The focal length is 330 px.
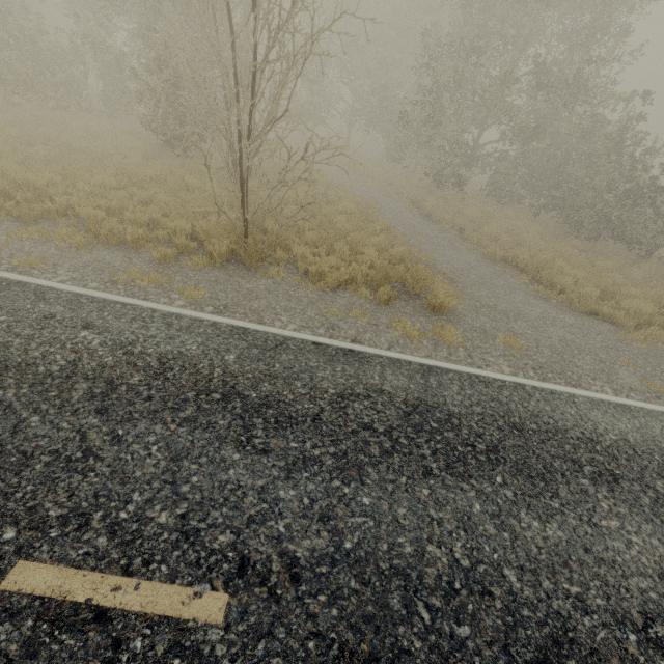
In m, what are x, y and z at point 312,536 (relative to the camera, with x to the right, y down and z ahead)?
(-0.17, 1.78, 2.88)

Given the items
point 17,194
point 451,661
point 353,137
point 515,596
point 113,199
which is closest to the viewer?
point 451,661

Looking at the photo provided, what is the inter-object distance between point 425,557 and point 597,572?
5.57 ft

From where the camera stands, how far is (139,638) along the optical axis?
2.17m

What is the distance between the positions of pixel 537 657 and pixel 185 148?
16.3 meters

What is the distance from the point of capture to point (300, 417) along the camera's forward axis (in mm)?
3949

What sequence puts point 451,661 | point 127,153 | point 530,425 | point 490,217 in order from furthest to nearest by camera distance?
point 490,217, point 127,153, point 530,425, point 451,661

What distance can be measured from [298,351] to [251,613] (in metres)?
3.18

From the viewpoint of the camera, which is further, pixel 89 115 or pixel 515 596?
pixel 89 115

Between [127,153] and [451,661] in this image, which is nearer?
[451,661]

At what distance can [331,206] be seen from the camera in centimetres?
1170

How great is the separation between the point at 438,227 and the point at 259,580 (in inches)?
570

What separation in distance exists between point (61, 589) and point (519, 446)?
15.5ft

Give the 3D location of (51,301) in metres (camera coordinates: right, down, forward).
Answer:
(-4.11, -0.45, 4.86)

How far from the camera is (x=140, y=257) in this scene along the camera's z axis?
680cm

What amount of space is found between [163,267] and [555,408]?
745 cm

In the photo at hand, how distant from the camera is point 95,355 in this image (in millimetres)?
4129

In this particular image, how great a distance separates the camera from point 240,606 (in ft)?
7.87

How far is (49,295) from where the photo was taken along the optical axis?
498 cm

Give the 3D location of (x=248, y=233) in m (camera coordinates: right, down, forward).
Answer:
(-1.94, -2.28, 7.72)

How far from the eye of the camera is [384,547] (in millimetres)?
2926

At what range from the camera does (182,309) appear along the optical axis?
5383 mm

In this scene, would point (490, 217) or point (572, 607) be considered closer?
point (572, 607)
